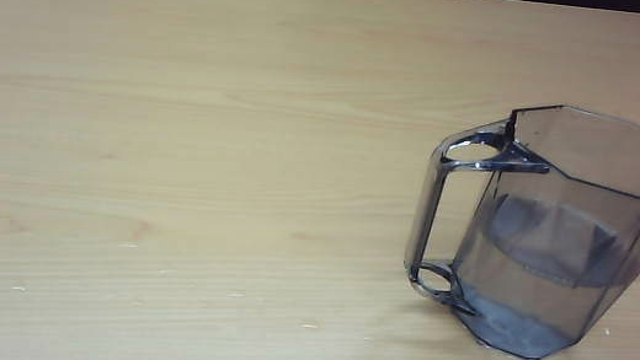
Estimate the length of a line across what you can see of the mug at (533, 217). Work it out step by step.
Actual size ≈ 12.4 cm
Edge pixels: (500, 349), (562, 105)
Size in pixels = √((562 − 500)² + (349 − 105)²) = 252 px
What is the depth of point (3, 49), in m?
0.519
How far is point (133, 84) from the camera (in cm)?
49.4
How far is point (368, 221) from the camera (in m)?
0.366
